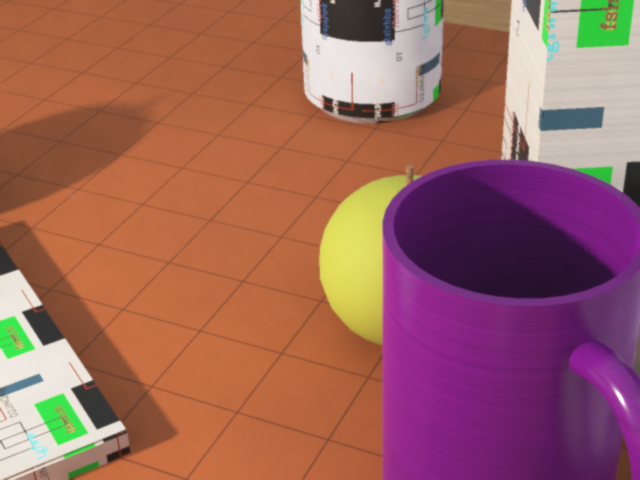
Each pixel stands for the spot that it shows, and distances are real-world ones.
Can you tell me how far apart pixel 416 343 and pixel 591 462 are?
62 mm

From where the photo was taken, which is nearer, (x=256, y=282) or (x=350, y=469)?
(x=350, y=469)

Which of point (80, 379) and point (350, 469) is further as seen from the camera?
point (80, 379)

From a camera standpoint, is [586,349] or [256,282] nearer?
[586,349]

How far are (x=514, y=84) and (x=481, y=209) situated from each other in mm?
119

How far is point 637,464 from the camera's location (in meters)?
0.274

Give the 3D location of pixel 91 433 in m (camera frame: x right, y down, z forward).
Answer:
(-0.075, 0.063, 0.377)

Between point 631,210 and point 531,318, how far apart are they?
2.10 inches

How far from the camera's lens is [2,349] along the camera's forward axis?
414mm

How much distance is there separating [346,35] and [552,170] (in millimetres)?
226

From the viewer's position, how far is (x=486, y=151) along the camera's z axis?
1.781 feet

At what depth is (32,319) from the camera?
42.9 centimetres

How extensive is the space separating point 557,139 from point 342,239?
8.5 cm

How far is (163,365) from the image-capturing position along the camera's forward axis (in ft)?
1.378

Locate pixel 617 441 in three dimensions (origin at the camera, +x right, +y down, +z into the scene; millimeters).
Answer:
(85, 57, 329)

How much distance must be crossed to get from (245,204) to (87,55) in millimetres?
189

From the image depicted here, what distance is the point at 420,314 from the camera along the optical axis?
11.71 inches

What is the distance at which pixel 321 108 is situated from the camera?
571 mm

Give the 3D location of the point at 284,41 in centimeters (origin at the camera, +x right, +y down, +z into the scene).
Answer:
(-2.0, -11.2, 65.4)

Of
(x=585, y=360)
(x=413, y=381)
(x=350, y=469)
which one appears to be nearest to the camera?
(x=585, y=360)

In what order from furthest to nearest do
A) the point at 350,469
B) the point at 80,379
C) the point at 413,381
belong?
the point at 80,379 > the point at 350,469 > the point at 413,381

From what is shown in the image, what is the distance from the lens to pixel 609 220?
1.071 ft

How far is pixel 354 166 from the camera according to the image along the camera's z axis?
0.535 meters
